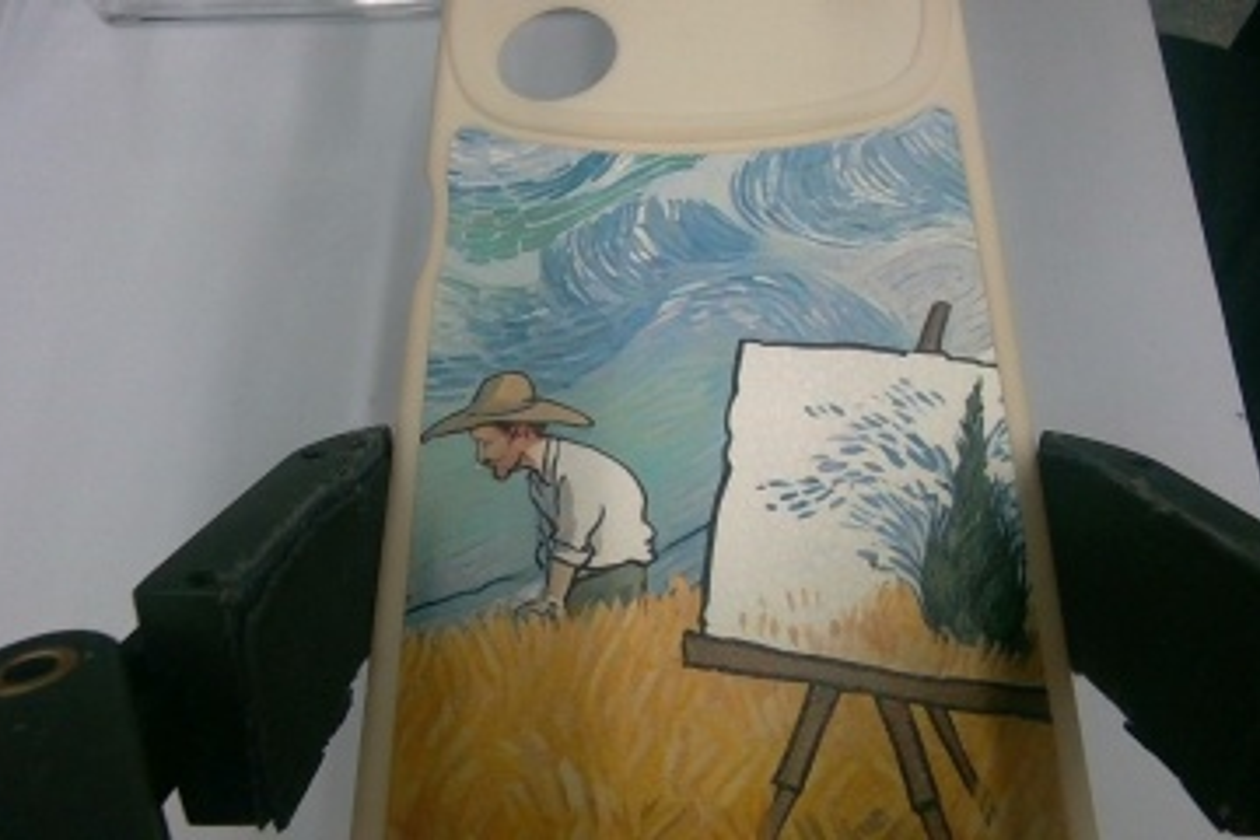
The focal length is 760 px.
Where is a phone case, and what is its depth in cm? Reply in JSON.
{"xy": [719, 638], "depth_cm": 7.5}
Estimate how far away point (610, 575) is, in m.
0.08
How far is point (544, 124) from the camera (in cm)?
9.8
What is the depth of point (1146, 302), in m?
0.23
